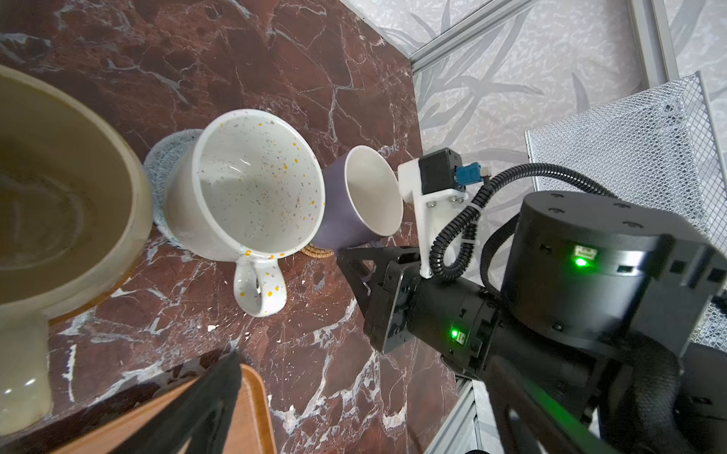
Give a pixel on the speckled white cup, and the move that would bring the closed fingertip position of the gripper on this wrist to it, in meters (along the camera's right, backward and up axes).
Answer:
(252,188), offset (-0.105, -0.150, 0.084)

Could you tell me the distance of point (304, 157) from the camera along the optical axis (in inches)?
7.71

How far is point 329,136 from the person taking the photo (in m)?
0.35

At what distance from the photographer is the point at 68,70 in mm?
174

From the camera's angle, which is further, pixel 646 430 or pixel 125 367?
pixel 125 367

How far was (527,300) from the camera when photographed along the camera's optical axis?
0.13 m

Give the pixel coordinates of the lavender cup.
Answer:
(354, 204)

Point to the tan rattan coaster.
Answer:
(316, 252)

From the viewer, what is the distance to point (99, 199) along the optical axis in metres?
0.16

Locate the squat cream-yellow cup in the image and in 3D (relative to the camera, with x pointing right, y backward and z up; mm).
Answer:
[59, 188], at (-186, -156, 22)

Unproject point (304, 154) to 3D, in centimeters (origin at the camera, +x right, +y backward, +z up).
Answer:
(-4.4, -19.4, 5.1)

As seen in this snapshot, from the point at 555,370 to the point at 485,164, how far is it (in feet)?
1.63

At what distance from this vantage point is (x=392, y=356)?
1.297 feet

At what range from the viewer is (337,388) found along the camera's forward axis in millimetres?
308

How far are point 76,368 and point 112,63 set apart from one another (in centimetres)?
20.1

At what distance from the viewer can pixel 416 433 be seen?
0.41 m

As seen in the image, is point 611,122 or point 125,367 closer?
point 125,367

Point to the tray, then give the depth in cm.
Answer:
(252, 412), 22.9 cm

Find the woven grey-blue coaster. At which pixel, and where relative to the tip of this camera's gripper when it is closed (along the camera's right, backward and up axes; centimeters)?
(161, 165), offset (-15.8, -10.8, 9.6)

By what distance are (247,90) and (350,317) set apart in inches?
10.94

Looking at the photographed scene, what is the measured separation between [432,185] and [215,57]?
0.24 meters

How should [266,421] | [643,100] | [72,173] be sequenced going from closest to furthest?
[72,173], [266,421], [643,100]

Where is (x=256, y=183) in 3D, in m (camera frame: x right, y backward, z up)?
(-0.101, -0.244, 0.038)
